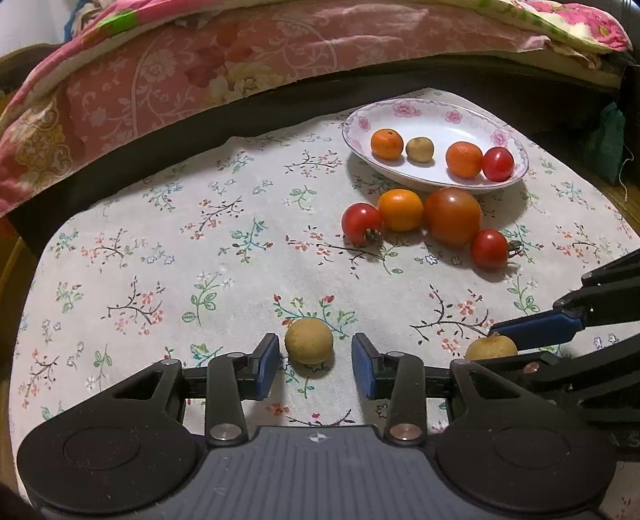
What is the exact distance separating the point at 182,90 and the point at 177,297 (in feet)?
0.78

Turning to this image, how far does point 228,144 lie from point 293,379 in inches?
11.08

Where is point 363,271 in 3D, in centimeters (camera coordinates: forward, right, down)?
(20.4, 2.9, 0.8)

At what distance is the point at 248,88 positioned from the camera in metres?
0.30

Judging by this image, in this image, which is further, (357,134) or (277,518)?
(357,134)

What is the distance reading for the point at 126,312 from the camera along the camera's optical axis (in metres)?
0.19

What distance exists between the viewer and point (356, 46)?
1.035ft

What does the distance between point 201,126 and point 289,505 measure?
0.37 meters

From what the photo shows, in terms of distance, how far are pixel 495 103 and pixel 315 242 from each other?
0.51 meters

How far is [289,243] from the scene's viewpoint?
8.83 inches

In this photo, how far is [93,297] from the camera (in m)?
0.20

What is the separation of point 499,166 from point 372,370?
0.696 ft

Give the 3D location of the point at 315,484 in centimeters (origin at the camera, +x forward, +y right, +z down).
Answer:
(4.1, -0.1, 3.7)

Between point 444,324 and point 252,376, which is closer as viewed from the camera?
point 252,376

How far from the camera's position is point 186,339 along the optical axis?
0.18 metres

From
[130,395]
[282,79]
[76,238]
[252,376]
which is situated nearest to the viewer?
[130,395]

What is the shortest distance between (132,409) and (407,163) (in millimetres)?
283

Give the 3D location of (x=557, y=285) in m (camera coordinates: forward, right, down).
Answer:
(0.179, 0.179, 0.017)

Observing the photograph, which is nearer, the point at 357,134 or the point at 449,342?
the point at 449,342

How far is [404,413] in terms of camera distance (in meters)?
0.07

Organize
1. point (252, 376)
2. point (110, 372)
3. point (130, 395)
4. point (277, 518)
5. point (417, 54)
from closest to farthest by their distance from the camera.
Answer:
point (277, 518) → point (130, 395) → point (252, 376) → point (110, 372) → point (417, 54)

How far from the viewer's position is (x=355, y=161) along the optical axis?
0.29 metres

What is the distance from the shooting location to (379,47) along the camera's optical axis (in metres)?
0.33
